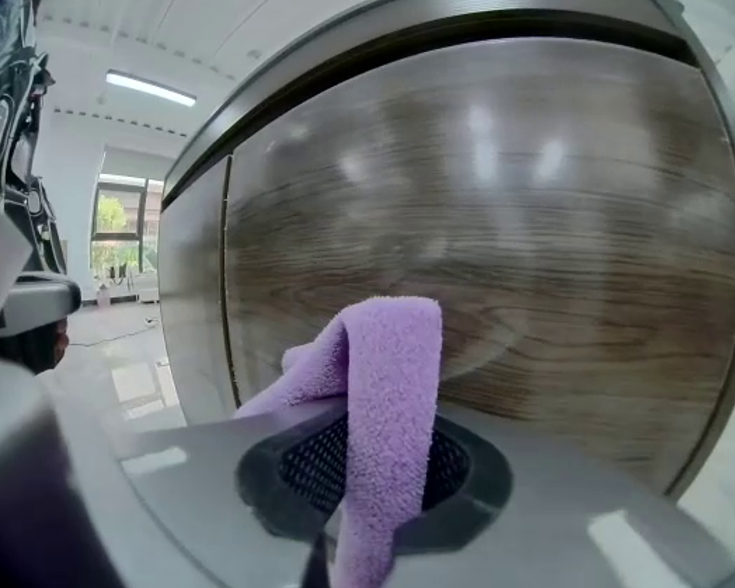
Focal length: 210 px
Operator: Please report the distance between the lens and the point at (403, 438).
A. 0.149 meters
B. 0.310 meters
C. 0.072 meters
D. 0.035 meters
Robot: C
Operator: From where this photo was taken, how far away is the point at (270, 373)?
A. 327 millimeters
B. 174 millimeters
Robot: B
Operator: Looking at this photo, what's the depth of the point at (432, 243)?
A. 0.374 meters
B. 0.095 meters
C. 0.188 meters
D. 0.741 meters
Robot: B
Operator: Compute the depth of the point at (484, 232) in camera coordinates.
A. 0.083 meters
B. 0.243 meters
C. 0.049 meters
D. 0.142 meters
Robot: A
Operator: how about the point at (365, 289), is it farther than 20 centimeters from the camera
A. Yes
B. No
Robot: B
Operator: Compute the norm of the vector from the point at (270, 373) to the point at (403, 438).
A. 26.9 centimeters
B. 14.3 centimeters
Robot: B
